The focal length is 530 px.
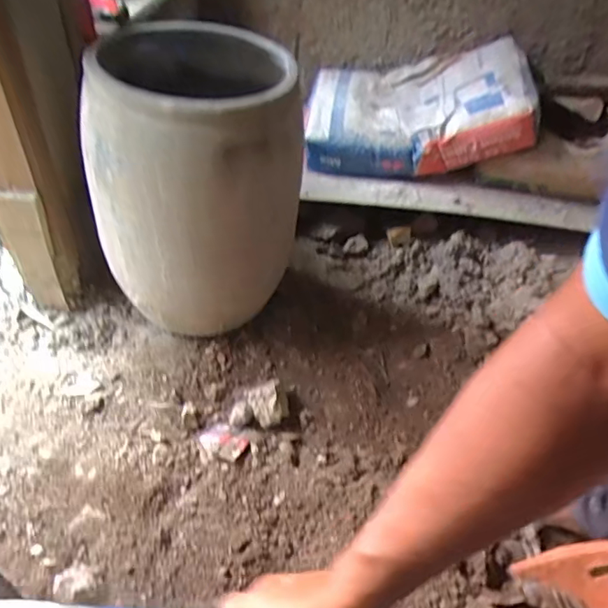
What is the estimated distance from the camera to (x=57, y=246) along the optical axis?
1007mm

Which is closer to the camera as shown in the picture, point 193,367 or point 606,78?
point 193,367

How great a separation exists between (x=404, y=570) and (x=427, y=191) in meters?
1.07

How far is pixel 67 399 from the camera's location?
0.95 meters

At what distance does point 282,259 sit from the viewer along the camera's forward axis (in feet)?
3.45

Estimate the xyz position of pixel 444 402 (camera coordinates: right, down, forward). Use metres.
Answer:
(0.281, 0.196, 1.058)

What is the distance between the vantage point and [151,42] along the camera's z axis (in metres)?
0.94

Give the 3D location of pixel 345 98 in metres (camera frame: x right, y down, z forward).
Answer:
(0.105, -0.518, 1.339)

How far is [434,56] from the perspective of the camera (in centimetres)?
138.8

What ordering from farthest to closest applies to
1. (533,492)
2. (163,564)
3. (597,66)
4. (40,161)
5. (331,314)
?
(597,66)
(331,314)
(40,161)
(163,564)
(533,492)

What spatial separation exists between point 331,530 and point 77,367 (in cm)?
55.3

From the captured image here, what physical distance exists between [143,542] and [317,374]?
445mm

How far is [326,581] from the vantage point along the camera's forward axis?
1.260 ft

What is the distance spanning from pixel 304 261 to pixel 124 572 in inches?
30.92

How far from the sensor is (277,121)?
2.755ft

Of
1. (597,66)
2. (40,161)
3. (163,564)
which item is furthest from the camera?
(597,66)

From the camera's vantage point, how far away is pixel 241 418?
0.94 metres

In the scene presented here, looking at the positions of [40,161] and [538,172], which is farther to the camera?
[538,172]

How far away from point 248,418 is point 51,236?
0.50 metres

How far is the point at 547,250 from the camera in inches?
49.62

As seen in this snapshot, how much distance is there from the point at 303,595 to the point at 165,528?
1.550 ft

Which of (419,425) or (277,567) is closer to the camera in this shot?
(277,567)

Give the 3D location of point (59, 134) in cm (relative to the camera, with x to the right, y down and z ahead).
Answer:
(-44.9, -31.1, 97.3)
